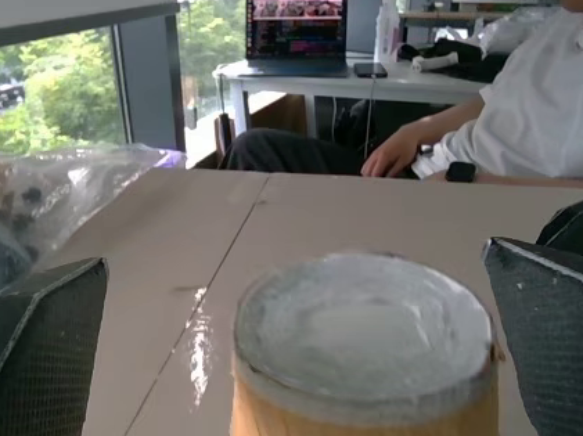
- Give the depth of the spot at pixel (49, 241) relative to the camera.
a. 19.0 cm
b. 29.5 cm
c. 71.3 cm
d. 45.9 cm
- d
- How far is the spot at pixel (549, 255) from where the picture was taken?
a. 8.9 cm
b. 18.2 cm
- a
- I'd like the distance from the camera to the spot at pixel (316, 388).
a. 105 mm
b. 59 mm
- a
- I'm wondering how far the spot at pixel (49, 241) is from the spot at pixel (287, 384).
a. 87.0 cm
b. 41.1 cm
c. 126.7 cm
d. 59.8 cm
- b
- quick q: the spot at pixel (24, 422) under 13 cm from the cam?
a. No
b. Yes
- b
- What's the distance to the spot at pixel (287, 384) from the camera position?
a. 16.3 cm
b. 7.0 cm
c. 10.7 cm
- c
